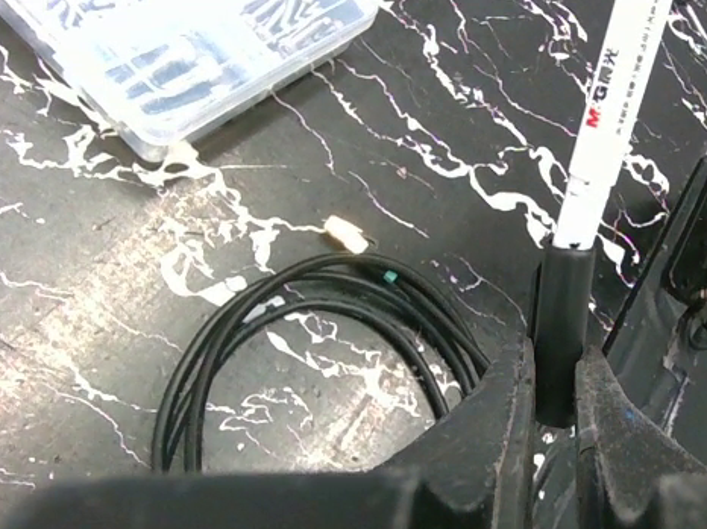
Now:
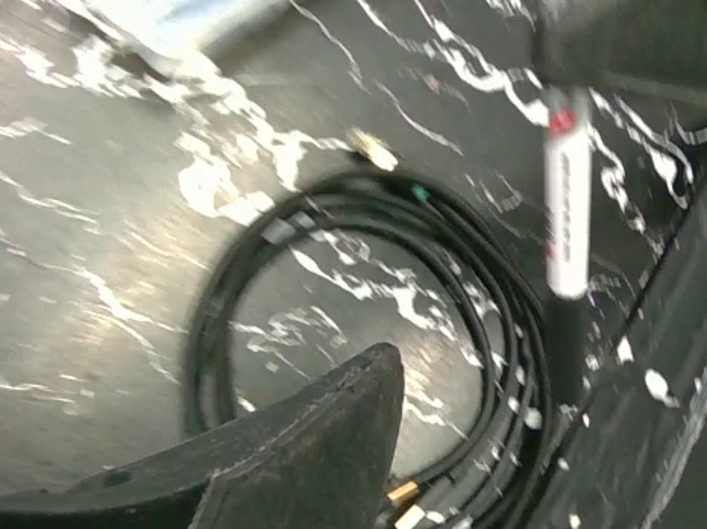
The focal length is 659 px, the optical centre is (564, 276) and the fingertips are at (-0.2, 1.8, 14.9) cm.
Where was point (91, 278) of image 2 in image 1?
[63, 358]
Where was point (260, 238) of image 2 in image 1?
[234, 319]
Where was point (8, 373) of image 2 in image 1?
out of view
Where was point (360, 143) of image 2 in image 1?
[332, 227]
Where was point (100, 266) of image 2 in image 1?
[74, 346]
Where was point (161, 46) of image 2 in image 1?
[145, 131]
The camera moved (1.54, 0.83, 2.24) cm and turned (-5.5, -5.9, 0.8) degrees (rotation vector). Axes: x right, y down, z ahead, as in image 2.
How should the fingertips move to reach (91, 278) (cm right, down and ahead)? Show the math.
Same point in image 1: (63, 358)
Lens distortion: small
With the camera's turn undone = (63, 358) rotated by (5.5, 5.9, -0.8) degrees = (166, 297)
Shift in x = 166 - 91 = 75 px
Pixels from centre = 166 - 564 = -398 px
Depth = (focal length × move right - pixels from centre × move ahead) / shift = (659 × 1.54 - (-398) × 2.24) / 75 = (1014.86 - (-891.52)) / 75 = 1906.38 / 75 = 25.4 cm
Right of the camera ≈ -18.5 cm
Down from the camera ≈ 0.1 cm
From the fingertips = (right, down, depth) - fingertips = (-18.5, 0.1, 25.4) - (-0.2, 1.8, 14.9) = (-18.3, -1.7, 10.5) cm
If I closed now, would that point be between the fingertips? no
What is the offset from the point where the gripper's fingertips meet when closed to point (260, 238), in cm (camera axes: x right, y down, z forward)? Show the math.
Same point in image 1: (234, 319)
Lens distortion: small
With the camera's turn undone = (234, 319) rotated by (5.5, 5.9, -0.8) degrees = (316, 259)
Shift in x = 316 - 260 = 56 px
Pixels from centre = 316 - 564 = -248 px
Depth = (focal length × move right - pixels from centre × move ahead) / shift = (659 × 1.54 - (-248) × 2.24) / 56 = (1014.86 - (-555.52)) / 56 = 1570.38 / 56 = 28.0 cm
Right of the camera = (x - centre x) × depth / focal length = (260 - 564) × 28.0 / 659 = -12.9 cm
Down from the camera = (y - centre y) × depth / focal length = (238 - 276) × 28.0 / 659 = -1.6 cm
From the fingertips = (right, down, depth) - fingertips = (-12.9, -1.6, 28.0) - (-0.2, 1.8, 14.9) = (-12.7, -3.4, 13.1) cm
If I closed now, would that point be between the fingertips? no
